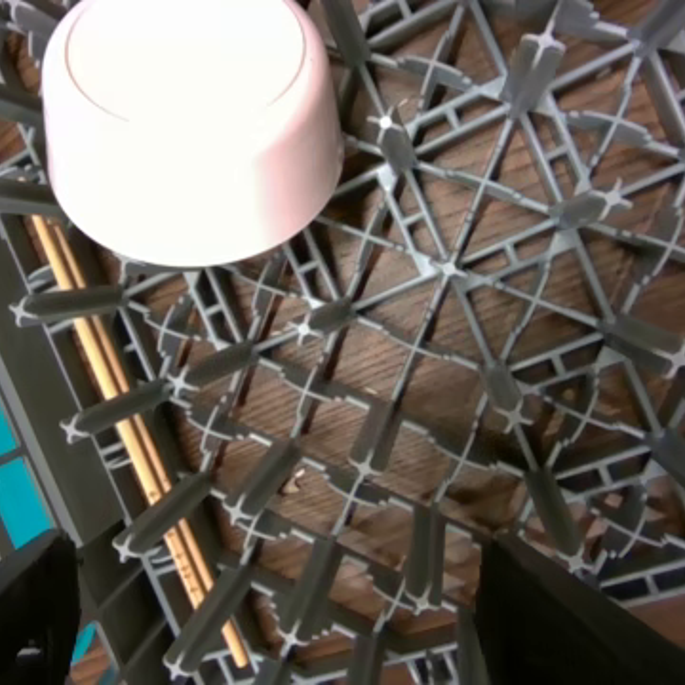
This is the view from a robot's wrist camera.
Input: Looking at the wrist camera feed, what's the up/down separation between the white cup at <195, 132> and the gripper's pointing line, in millimeters?
Output: In the tool frame, the up-or-down offset from the tool line to the white cup at <195, 132> is 50 mm up.
Input: With respect to the gripper, is the white cup at <195, 132> located on the left or on the right?
Output: Aligning the TCP with the white cup at <195, 132> requires a shift to the left.
Input: Tell me how much farther the gripper must advance to line up with the white cup at <195, 132>. Give it in millimeters.
Output: The axial distance from the jaws to the white cup at <195, 132> is 129 mm.
